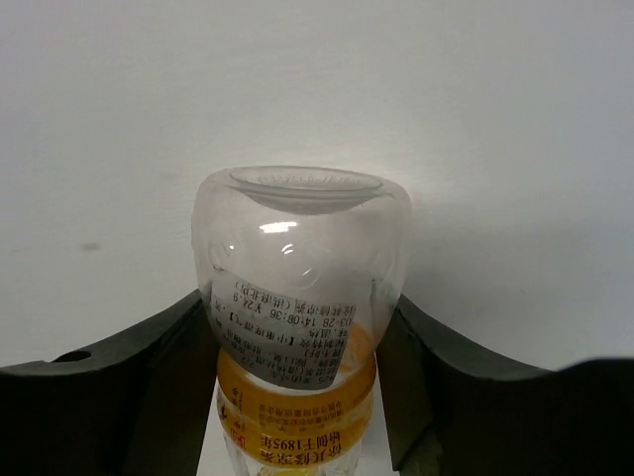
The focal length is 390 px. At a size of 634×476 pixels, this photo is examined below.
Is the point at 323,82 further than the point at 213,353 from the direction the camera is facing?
Yes

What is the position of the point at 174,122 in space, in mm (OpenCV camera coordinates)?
(-88, -75, 239)

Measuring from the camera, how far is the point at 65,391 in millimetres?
51

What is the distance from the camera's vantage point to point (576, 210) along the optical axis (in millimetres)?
206

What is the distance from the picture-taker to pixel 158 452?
83 mm

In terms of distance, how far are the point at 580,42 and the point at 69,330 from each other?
351mm

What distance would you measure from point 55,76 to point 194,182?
118 millimetres

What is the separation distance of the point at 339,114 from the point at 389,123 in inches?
1.15

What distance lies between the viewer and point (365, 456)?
229mm

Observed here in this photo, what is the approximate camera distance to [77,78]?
0.810 feet

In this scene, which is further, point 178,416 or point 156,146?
point 156,146

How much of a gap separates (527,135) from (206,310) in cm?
19.0

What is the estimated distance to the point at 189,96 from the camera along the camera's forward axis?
0.236 m

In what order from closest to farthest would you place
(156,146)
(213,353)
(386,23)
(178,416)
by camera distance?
1. (178,416)
2. (213,353)
3. (386,23)
4. (156,146)

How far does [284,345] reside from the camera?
0.395ft

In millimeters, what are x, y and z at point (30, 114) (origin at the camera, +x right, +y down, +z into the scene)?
(-190, -86, 254)

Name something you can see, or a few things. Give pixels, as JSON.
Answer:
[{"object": "small clear bottle", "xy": [298, 238]}]

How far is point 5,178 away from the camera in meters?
0.259
